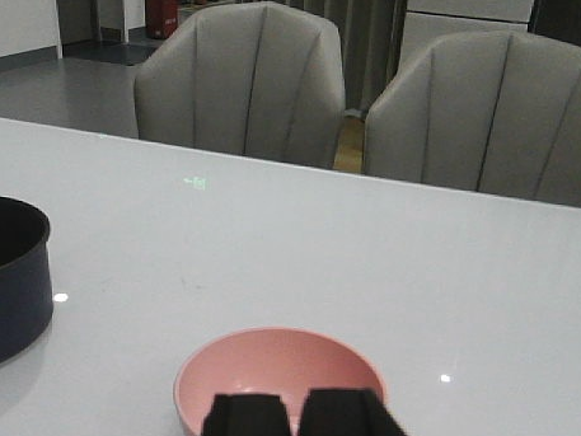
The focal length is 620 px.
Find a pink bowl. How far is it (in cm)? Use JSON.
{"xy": [279, 361], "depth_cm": 46.2}
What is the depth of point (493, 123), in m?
1.272
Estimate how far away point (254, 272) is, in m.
0.653
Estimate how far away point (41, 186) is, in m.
0.827
